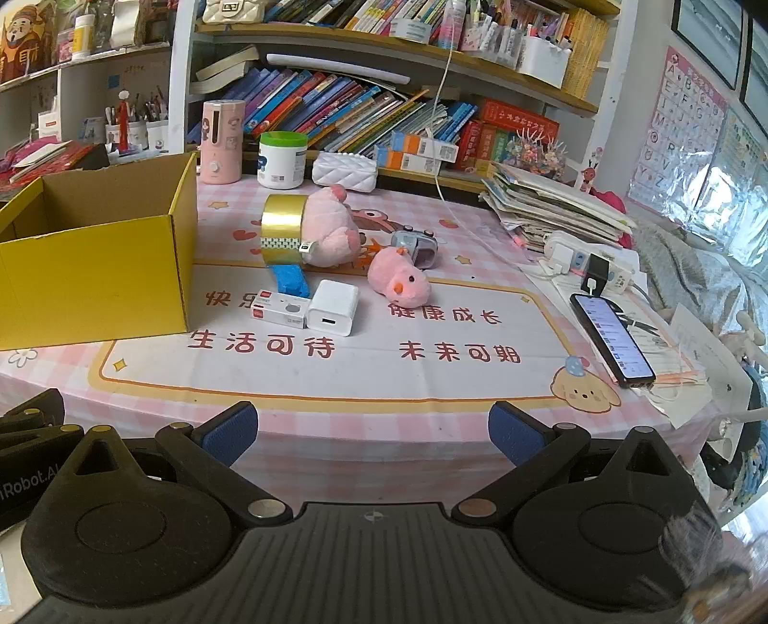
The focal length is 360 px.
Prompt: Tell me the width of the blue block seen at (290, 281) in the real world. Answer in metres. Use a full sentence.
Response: The real width of the blue block seen at (290, 281) is roughly 0.031 metres.

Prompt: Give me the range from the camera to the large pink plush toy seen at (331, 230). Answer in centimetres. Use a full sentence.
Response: Along the camera's viewing axis, the large pink plush toy seen at (331, 230) is 35.6 centimetres out.

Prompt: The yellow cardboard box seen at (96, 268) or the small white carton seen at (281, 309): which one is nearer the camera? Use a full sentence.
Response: Depth-wise, of the yellow cardboard box seen at (96, 268) and the small white carton seen at (281, 309), the nearer is the yellow cardboard box.

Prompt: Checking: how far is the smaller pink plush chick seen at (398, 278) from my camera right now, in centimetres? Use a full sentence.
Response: Seen from the camera, the smaller pink plush chick seen at (398, 278) lies at a depth of 37.9 centimetres.

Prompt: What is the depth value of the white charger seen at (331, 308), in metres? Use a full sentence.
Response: The white charger seen at (331, 308) has a depth from the camera of 0.333 metres.

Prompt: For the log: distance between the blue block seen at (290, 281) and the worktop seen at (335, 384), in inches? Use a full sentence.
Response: The distance separating the blue block seen at (290, 281) and the worktop seen at (335, 384) is roughly 4.9 inches.

